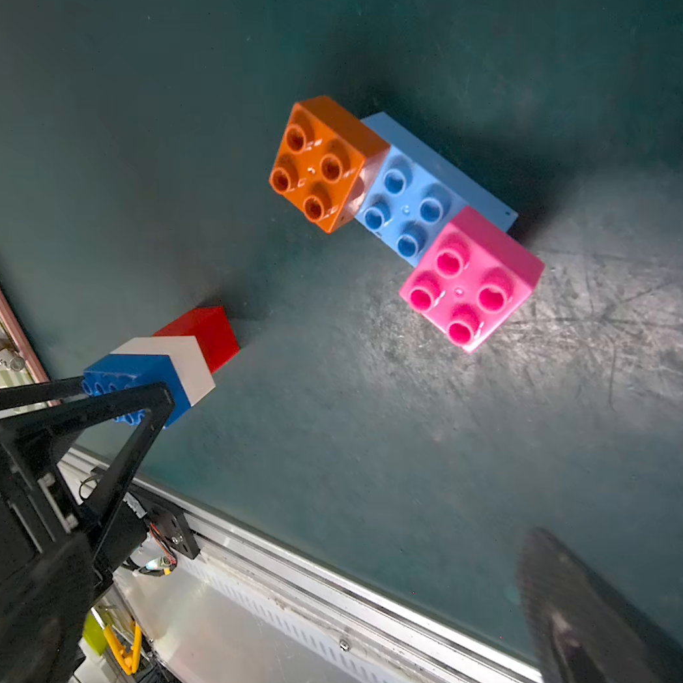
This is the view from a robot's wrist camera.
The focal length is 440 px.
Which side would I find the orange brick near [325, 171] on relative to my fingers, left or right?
right

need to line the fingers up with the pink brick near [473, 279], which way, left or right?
right

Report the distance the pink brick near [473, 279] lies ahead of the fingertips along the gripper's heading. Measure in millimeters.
68 mm

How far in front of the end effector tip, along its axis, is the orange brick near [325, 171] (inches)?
3.7 in

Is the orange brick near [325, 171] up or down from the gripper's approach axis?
up

